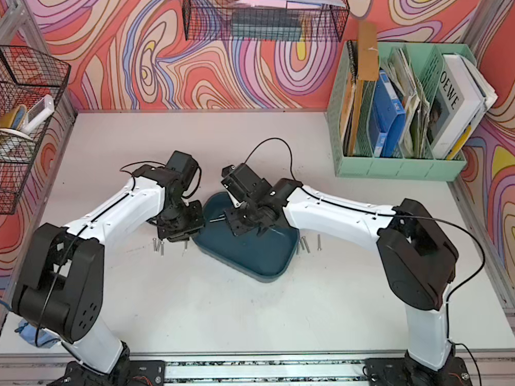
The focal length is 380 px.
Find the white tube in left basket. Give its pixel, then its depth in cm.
(38, 114), 75.6 cm
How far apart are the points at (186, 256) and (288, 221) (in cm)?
37.0
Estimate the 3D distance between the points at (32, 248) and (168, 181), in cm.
23.3
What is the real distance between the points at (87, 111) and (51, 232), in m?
0.853
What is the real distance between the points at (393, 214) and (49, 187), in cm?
93.3
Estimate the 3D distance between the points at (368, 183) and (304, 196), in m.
0.500
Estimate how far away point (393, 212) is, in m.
0.532
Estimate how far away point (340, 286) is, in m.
0.873
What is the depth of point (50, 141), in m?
1.159
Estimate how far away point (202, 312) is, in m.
0.844
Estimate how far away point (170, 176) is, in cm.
64.8
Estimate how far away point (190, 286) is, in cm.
88.3
